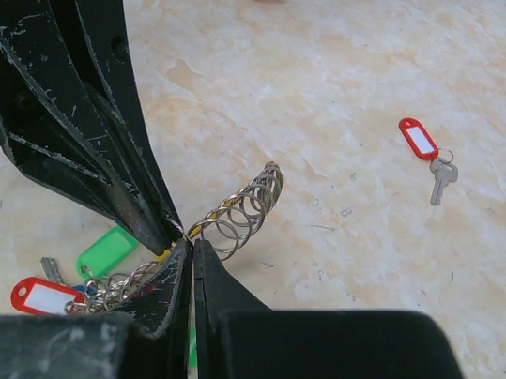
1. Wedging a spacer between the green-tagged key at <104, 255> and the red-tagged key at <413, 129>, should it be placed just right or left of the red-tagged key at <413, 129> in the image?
left
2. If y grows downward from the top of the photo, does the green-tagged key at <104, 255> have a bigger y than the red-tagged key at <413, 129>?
yes
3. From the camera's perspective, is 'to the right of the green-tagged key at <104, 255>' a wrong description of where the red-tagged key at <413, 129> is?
no
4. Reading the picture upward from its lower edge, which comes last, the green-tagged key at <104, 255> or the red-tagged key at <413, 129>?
the red-tagged key
